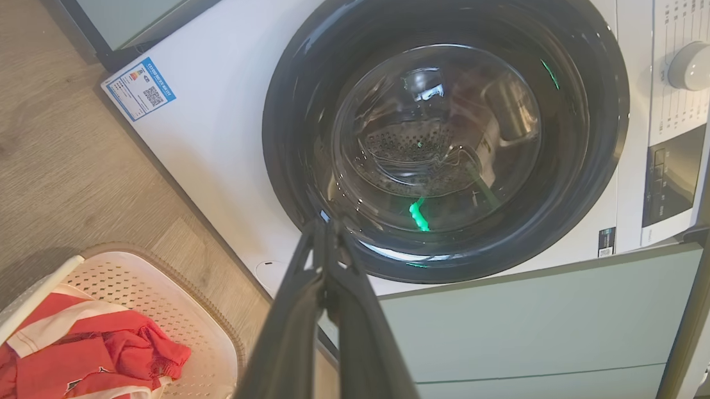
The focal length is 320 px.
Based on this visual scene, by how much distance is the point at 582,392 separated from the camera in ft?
2.917

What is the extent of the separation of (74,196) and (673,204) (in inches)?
36.63

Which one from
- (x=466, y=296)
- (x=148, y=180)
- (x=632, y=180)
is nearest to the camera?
(x=632, y=180)

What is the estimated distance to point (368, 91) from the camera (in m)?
0.443

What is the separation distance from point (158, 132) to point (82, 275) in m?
0.268

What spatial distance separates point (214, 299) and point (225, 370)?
0.199m

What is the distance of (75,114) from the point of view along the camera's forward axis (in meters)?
0.449

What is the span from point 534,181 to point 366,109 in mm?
272

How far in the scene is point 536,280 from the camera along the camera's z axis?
632mm

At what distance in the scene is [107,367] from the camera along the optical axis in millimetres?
345

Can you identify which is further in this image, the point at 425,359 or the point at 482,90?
the point at 425,359

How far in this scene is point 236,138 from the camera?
49.1 centimetres

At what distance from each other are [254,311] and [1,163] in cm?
53.0

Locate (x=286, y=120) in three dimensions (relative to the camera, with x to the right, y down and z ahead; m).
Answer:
(-0.096, -0.111, 0.430)

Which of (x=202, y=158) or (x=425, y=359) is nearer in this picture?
(x=202, y=158)

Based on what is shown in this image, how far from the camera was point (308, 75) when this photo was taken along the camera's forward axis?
0.398 metres

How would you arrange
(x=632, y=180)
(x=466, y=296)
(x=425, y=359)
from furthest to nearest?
(x=425, y=359) > (x=466, y=296) > (x=632, y=180)

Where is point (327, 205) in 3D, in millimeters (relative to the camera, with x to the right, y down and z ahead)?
(-47, 9, 515)

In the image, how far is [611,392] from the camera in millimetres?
871

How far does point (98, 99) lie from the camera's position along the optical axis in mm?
489

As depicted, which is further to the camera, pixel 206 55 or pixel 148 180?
pixel 148 180

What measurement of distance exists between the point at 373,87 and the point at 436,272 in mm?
333

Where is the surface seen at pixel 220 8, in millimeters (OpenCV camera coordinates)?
(-173, -246, 380)
